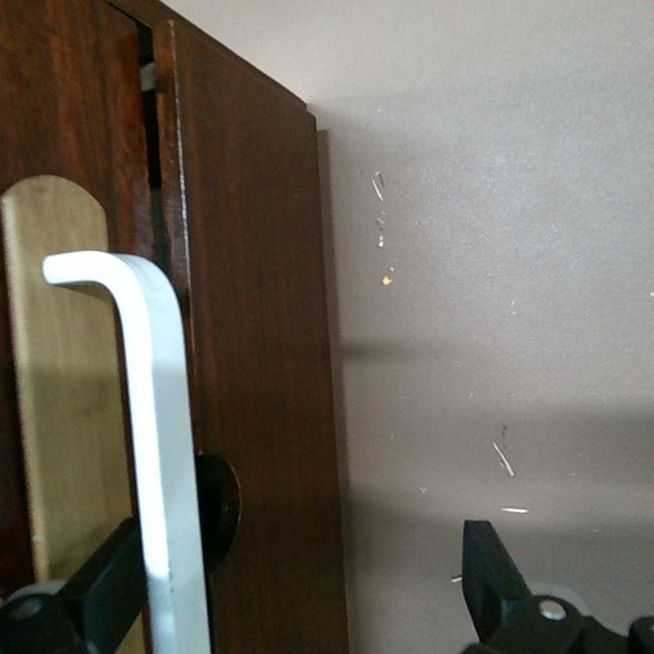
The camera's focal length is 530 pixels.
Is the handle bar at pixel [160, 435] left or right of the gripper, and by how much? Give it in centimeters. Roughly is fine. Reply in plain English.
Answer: That's 3 centimetres to the left.
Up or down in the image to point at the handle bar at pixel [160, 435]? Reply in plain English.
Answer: Up from the camera's view.
